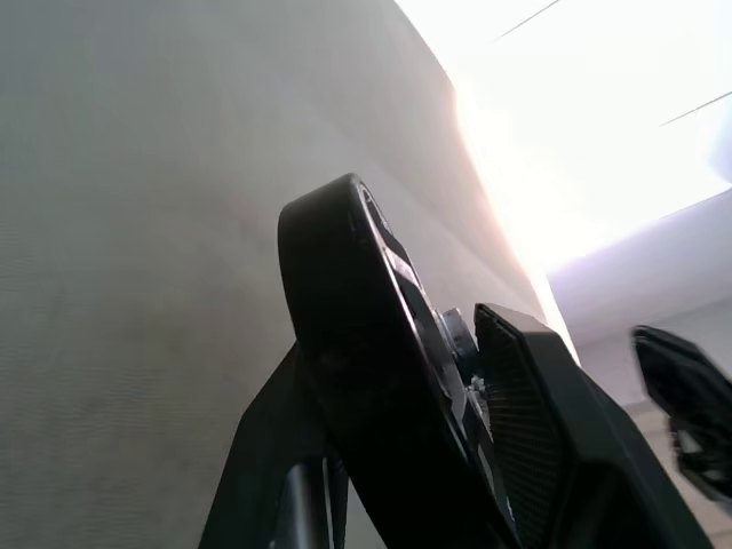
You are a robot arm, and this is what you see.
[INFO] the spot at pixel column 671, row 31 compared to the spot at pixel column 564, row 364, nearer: the spot at pixel column 564, row 364
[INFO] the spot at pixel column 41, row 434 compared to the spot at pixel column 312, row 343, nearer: the spot at pixel column 312, row 343
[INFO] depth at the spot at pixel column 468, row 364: 3.7 inches
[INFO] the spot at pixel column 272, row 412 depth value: 2.7 inches
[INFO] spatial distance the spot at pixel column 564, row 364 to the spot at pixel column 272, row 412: 1.8 inches
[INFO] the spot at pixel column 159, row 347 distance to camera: 4.5 inches
